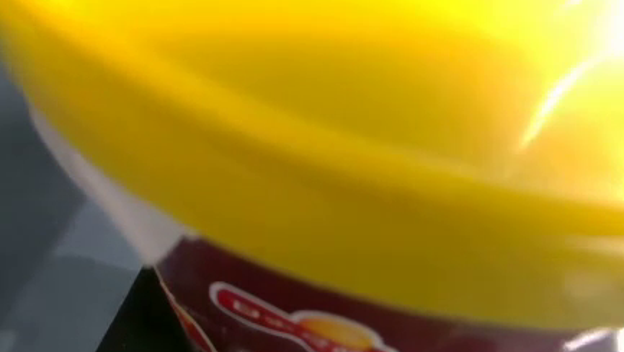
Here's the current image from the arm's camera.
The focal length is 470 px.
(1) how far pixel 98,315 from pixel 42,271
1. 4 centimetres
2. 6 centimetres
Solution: 1
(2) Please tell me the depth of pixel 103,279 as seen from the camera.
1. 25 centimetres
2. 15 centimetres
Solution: 1
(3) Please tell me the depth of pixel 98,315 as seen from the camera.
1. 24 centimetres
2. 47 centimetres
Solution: 1
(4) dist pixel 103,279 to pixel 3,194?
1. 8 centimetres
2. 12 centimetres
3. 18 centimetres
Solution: 1
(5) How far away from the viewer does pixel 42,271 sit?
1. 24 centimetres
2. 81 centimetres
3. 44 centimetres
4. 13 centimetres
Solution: 1
